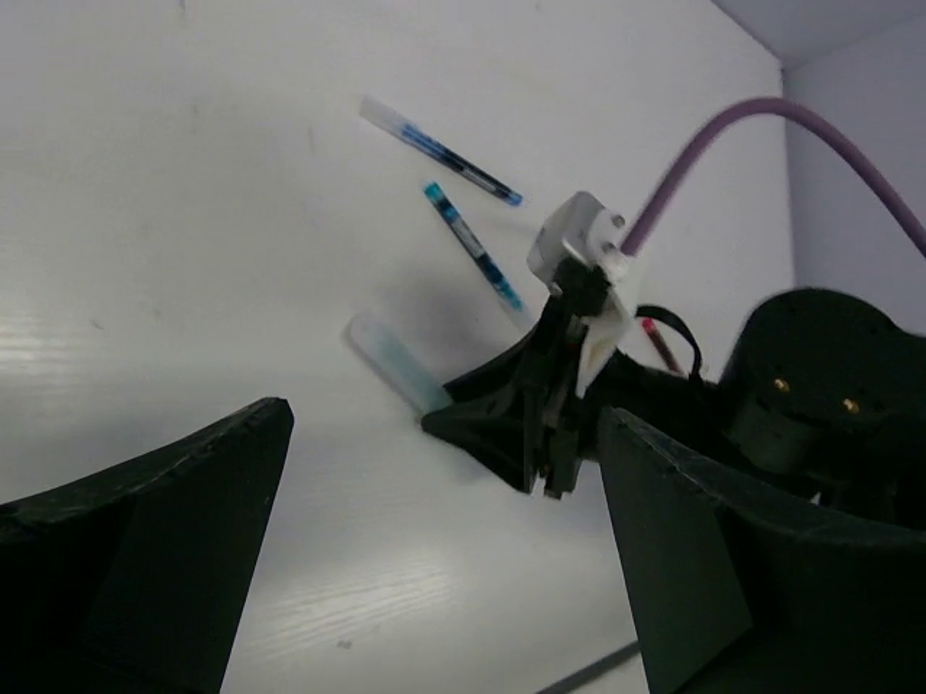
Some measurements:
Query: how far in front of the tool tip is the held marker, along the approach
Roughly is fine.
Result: 14 centimeters
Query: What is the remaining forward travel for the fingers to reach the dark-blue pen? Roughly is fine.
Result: 27 centimeters
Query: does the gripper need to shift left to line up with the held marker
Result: yes
